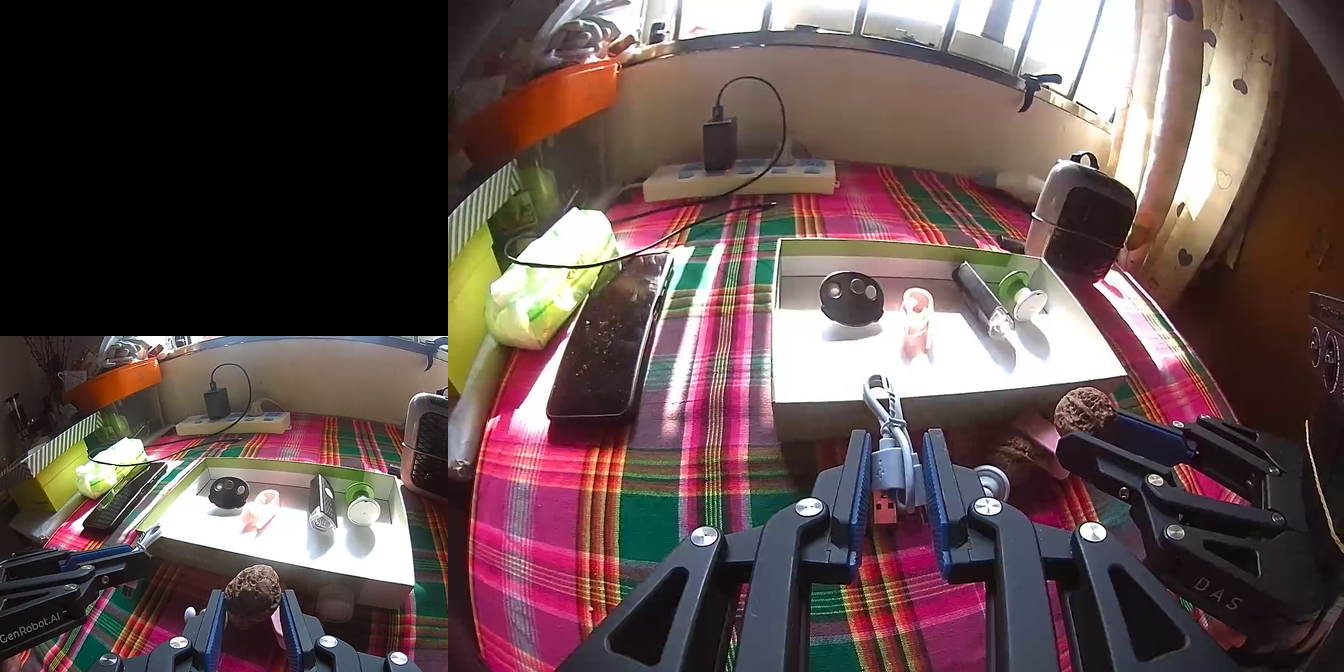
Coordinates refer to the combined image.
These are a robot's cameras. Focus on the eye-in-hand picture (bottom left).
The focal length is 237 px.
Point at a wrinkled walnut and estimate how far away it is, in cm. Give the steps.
Location: (254, 593)
Edges: (225, 601), (281, 591)
Size in the image = √((281 − 225)² + (601 − 591)²) = 57 px
True size ≈ 2.8 cm
Depth = focal length × true size ÷ size in the image = 237 × 2.8 ÷ 57 = 11.6 cm
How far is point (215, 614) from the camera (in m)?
0.099
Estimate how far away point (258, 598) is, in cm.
10.8
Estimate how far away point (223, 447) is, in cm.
40.8
